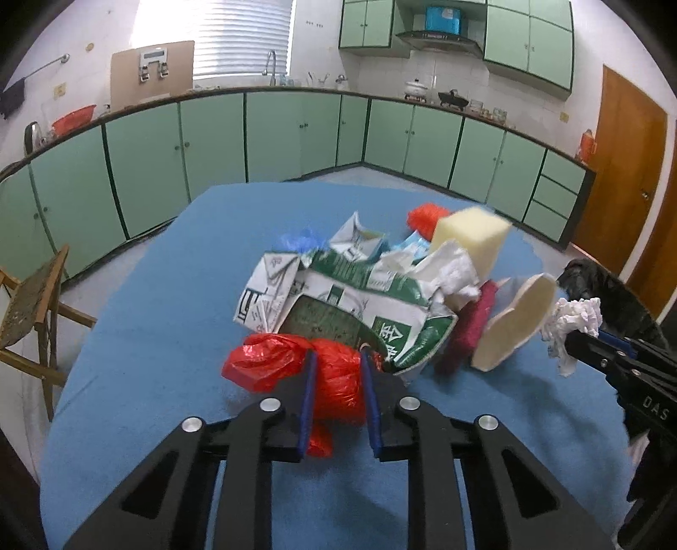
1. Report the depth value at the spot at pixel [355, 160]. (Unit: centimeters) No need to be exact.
230 cm.
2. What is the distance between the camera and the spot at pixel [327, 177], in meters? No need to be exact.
2.02 m.
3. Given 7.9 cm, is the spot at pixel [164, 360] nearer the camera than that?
No.
